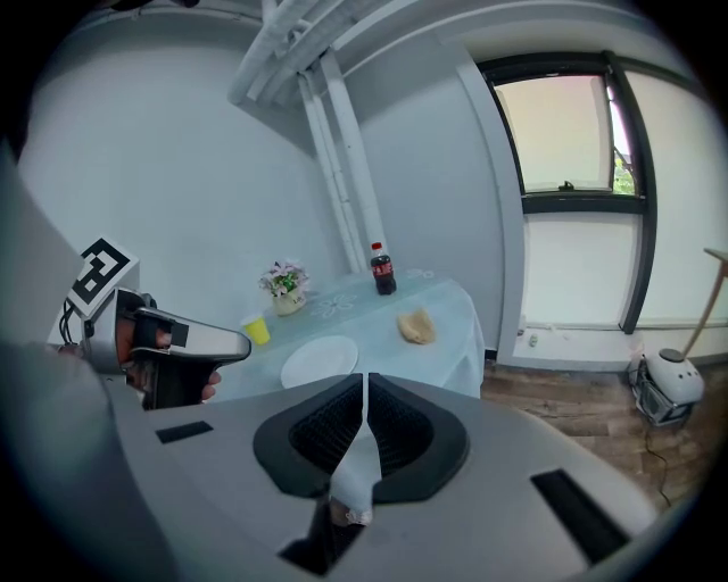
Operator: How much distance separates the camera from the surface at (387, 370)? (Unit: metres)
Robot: 0.259 metres.
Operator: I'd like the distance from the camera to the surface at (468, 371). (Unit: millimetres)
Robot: 251 millimetres.
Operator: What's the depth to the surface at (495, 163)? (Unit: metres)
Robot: 0.516 metres.
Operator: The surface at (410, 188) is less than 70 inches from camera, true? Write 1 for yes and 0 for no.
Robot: 1
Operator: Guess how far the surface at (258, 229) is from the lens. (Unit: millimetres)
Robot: 820 millimetres.
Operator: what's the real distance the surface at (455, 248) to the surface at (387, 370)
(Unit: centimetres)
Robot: 75.8 centimetres.
